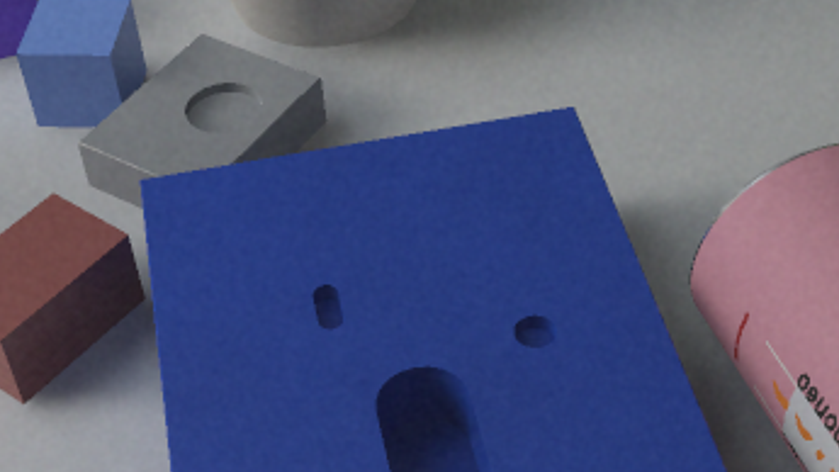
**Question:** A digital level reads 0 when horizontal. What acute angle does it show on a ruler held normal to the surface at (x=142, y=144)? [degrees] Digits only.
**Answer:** 90

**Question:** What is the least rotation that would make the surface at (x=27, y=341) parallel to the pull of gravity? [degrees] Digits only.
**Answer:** 0

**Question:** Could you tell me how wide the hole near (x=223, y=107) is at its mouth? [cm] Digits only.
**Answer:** 2.7

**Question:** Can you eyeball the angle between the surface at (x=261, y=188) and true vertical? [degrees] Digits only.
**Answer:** 90

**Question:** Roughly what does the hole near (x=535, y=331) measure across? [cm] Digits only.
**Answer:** 1.2

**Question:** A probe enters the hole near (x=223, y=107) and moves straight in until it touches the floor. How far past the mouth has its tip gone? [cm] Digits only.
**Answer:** 0.4

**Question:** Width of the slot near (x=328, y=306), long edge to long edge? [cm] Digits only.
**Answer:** 0.7

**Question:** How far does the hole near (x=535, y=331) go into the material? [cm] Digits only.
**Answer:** 0.5

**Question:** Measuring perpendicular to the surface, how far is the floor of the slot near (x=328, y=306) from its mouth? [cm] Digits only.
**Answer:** 0.6

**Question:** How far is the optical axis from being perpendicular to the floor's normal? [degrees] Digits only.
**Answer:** 45

